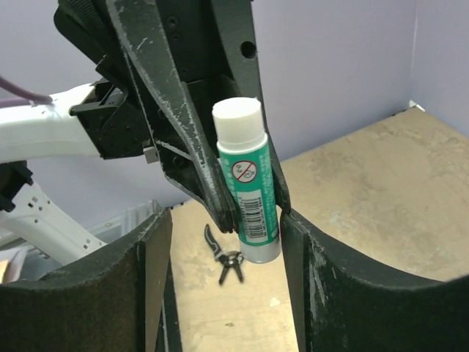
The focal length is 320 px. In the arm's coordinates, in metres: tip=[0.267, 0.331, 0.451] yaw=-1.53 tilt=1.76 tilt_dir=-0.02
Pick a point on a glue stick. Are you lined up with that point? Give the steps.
Glue stick: at (237, 111)
Spot straight below the gripper: (225, 236)
Error right in the picture ≈ 0.023 m
Error up in the picture ≈ -0.001 m
Picture right, in the arm's axes = (cos(yaw), sin(yaw)) = (cos(-1.53), sin(-1.53)) = (0.041, -0.999)
Picture up, in the arm's axes = (-sin(yaw), cos(yaw)) = (0.999, 0.041)
Move = error right · picture right + error up · picture up = 0.023 · (0.041, -0.999) + (-0.001) · (0.999, 0.041) = (0.000, -0.023) m
New position = tip + move = (0.267, 0.331) + (0.000, -0.023) = (0.267, 0.308) m
Distance to move = √(0.000² + (-0.023)²) = 0.023 m
Lined up (within 0.02 m)? 0.023 ≥ 0.02, so no
